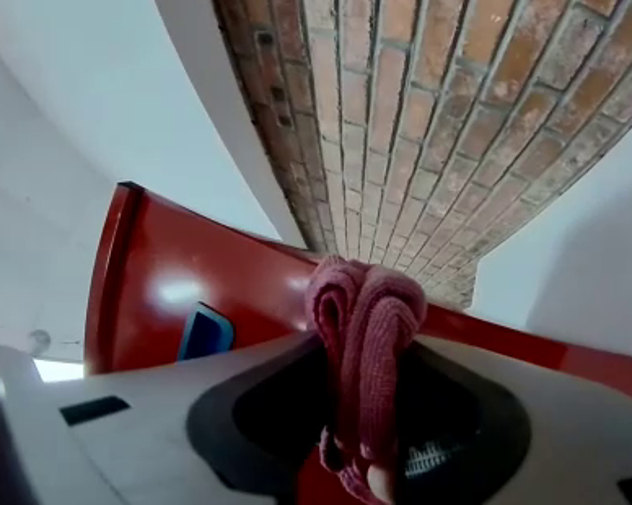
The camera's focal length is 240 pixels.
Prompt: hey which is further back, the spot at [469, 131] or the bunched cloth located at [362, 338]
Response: The spot at [469, 131].

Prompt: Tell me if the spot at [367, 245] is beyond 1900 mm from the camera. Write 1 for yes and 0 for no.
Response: 0

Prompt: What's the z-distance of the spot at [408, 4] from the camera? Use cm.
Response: 20.0 cm or so.

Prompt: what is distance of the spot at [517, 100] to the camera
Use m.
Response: Maybe 0.239 m.

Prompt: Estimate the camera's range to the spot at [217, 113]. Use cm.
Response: The depth is 40.9 cm.

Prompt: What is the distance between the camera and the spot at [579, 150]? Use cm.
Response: Somewhere near 23.9 cm.

